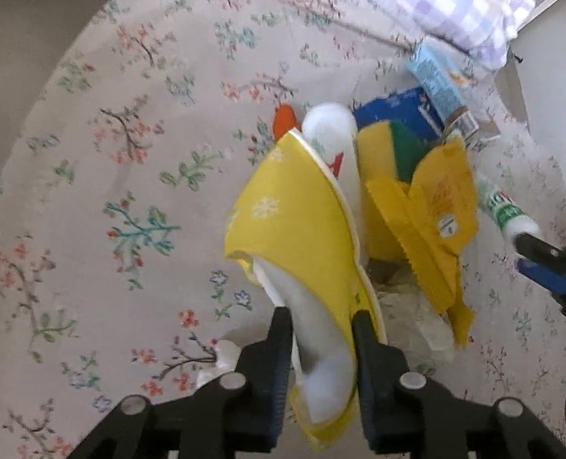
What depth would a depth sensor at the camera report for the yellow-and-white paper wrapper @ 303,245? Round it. 10 centimeters.
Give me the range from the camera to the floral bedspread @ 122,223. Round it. 17 centimeters.
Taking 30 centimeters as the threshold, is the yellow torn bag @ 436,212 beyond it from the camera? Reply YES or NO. NO.
